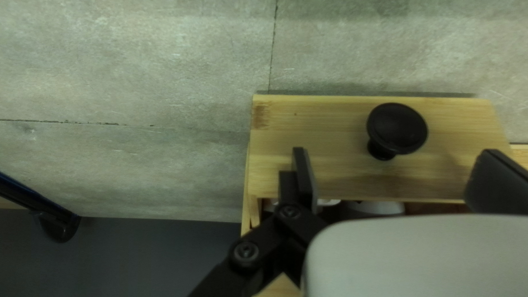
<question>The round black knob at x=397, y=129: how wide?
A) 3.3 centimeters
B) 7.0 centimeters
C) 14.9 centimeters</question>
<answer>A)</answer>
